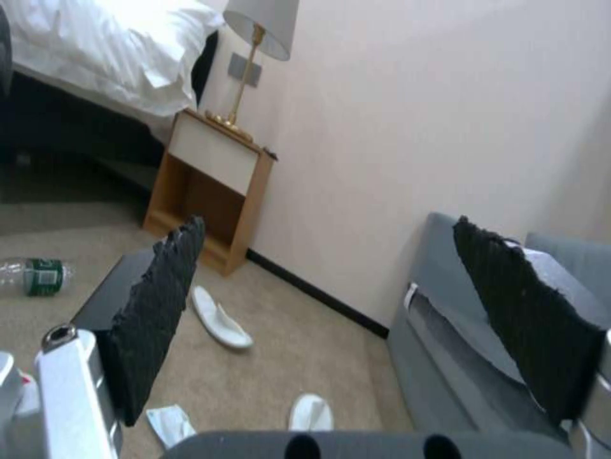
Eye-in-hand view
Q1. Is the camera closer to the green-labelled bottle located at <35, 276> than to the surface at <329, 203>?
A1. yes

